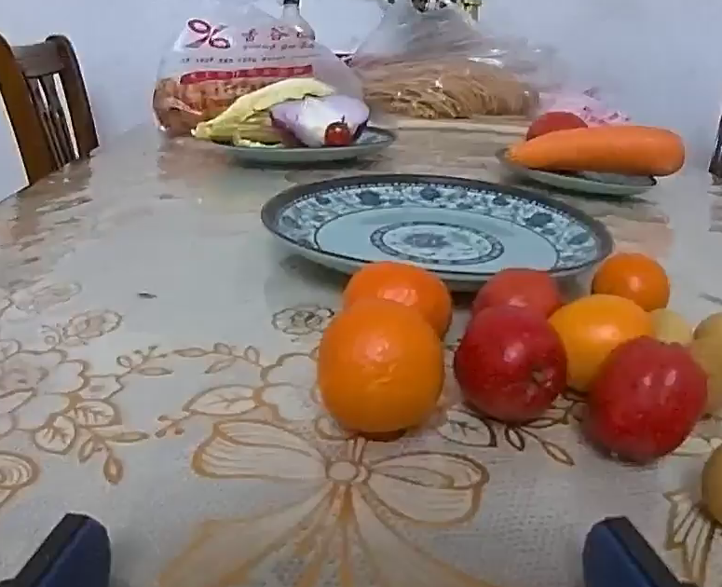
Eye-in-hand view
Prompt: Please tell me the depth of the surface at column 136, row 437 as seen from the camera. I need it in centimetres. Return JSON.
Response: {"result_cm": 13.6}

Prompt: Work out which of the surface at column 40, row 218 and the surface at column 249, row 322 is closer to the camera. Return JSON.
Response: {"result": "surface at column 249, row 322"}

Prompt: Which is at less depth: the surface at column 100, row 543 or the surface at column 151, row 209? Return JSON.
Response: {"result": "surface at column 100, row 543"}

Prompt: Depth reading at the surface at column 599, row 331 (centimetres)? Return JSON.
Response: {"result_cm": 15.6}

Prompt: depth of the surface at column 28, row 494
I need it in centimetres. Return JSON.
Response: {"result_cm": 11.0}

